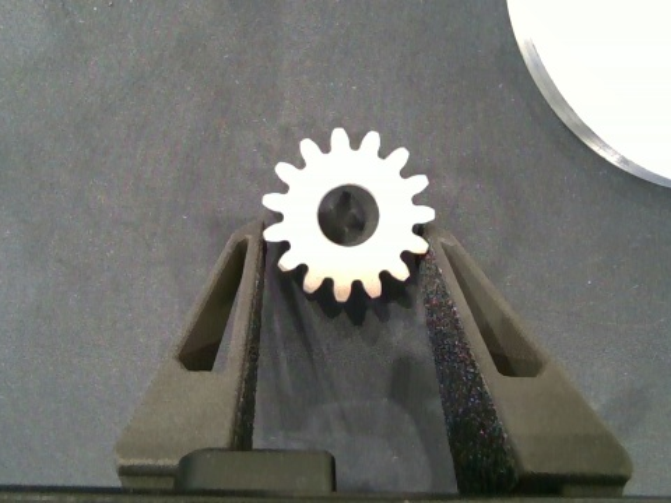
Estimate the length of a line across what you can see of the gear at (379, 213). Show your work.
Real size: about 3.7 cm
Edges: (285, 217), (434, 211)
Size in pixels = sqrt((434 - 285)^2 + (217 - 211)^2) = 149 px
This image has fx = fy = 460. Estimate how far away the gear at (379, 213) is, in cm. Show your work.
Distance = focal length * real size / size in pixels = 460 * 3.7 / 149 = 11.4 cm
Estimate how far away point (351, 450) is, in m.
0.142
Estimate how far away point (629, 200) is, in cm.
14.1
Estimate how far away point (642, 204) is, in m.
0.141
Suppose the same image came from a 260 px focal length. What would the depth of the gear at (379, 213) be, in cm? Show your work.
Distance = focal length * real size / size in pixels = 260 * 3.7 / 149 = 6.5 cm
